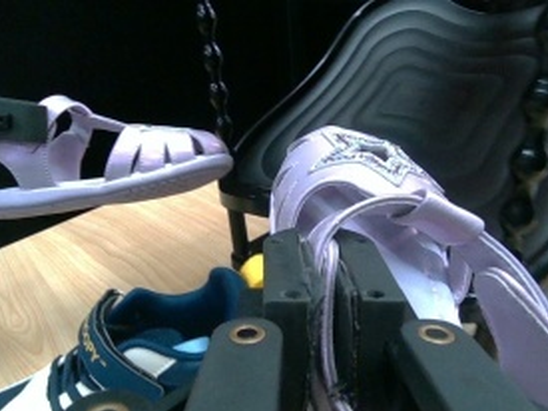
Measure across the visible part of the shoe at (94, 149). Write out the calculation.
Physical span ≈ 13.9 cm
Endpoints: (0, 161), (211, 135)
Span in the image = √((211 − 0)² + (161 − 135)²) = 213 px
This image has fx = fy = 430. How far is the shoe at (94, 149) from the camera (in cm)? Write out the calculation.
Depth = focal length × physical span / span in the image = 430 × 13.9 / 213 = 28.1 cm
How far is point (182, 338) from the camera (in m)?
0.291
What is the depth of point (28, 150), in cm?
27.8
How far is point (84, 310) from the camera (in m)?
0.411
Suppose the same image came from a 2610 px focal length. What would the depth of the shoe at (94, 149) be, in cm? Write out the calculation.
Depth = focal length × physical span / span in the image = 2610 × 13.9 / 213 = 170.3 cm
